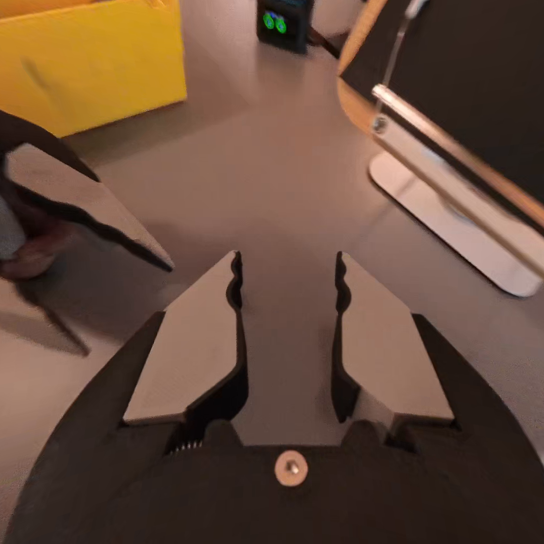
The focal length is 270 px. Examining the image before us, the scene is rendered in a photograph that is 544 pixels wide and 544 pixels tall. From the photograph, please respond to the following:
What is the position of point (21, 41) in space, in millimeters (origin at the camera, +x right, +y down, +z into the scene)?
(-191, -177, 231)

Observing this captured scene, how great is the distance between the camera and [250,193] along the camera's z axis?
301mm

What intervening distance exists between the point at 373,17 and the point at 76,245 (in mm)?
316

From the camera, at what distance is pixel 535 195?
18.7 cm

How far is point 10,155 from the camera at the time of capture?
0.159 m

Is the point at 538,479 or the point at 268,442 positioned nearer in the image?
the point at 538,479

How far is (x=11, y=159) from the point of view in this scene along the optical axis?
0.518ft

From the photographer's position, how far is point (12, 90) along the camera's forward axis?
0.252m

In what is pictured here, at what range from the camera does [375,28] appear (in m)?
0.224

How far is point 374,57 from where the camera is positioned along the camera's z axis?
0.754ft

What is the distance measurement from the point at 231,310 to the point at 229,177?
0.245 metres

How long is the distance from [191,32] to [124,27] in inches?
8.09

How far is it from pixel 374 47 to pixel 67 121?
300mm

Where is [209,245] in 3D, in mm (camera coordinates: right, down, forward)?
(-58, -25, 269)

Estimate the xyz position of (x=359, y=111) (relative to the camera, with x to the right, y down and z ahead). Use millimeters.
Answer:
(80, -146, 248)

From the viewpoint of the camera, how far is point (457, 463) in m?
0.051

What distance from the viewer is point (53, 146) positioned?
169mm

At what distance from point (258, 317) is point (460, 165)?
0.204 meters

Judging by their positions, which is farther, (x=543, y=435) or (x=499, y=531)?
(x=543, y=435)

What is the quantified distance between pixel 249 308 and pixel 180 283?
0.066m

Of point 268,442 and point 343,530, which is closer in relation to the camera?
point 343,530
